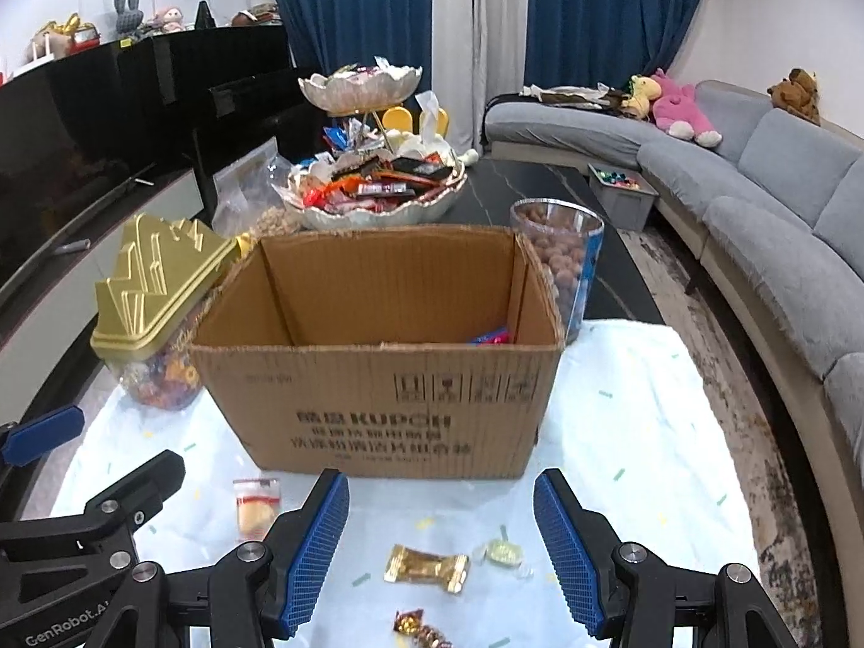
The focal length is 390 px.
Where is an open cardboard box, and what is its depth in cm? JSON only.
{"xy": [385, 417], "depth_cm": 24.6}
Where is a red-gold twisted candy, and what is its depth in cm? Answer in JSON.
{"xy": [433, 641], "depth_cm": 21.1}
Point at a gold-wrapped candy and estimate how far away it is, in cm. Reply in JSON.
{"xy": [428, 568], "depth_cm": 25.7}
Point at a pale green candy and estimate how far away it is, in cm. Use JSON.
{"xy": [502, 554], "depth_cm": 26.2}
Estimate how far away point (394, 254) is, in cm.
32.0
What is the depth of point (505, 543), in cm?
26.9
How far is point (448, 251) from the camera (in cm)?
31.7
